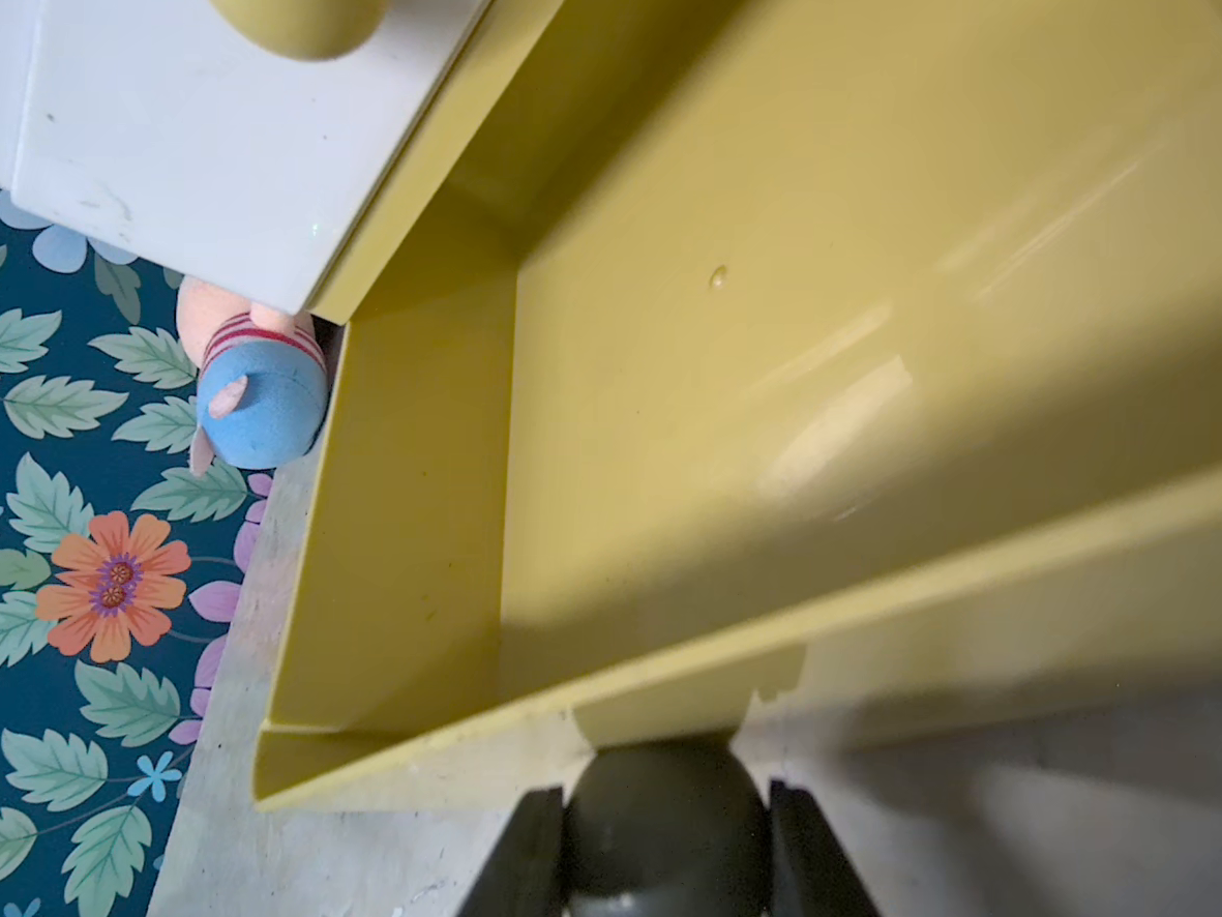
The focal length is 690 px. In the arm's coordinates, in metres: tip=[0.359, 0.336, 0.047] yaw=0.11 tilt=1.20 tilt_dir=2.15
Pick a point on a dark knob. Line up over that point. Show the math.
Dark knob: at (662, 875)
Going straight down, the gripper lands at: (651, 827)
Gap right in the picture ≈ 0.011 m
Gap up in the picture ≈ -0.005 m
Picture right, in the arm's axes = (cos(yaw), sin(yaw)) = (cos(0.11), sin(0.11)) = (0.994, 0.110)
Picture up, in the arm's axes = (-sin(yaw), cos(yaw)) = (-0.110, 0.994)
Move = gap right × picture right + gap up × picture up = 0.011 × (0.994, 0.110) + (-0.005) × (-0.110, 0.994) = (0.011, -0.004) m
Target = tip + move = (0.359, 0.336) + (0.011, -0.004) = (0.370, 0.332) m
Distance to move = √(0.011² + (-0.004)²) = 0.012 m
Lined up to begin with (within 0.02 m)? 0.012 < 0.02, so yes
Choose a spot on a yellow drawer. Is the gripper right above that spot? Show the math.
Yellow drawer: at (416, 492)
Going straight down, the gripper lands at: (651, 827)
Gap right in the picture ≈ -0.090 m
Gap up in the picture ≈ 0.076 m
Picture right, in the arm's axes = (cos(yaw), sin(yaw)) = (cos(0.11), sin(0.11)) = (0.994, 0.110)
Picture up, in the arm's axes = (-sin(yaw), cos(yaw)) = (-0.110, 0.994)
Move = gap right × picture right + gap up × picture up = -0.090 × (0.994, 0.110) + 0.076 × (-0.110, 0.994) = (-0.098, 0.066) m
Target = tip + move = (0.359, 0.336) + (-0.098, 0.066) = (0.261, 0.402) m
Distance to move = √((-0.098)² + 0.066²) = 0.118 m
Lined up (within 0.02 m)? 0.118 ≥ 0.02, so no
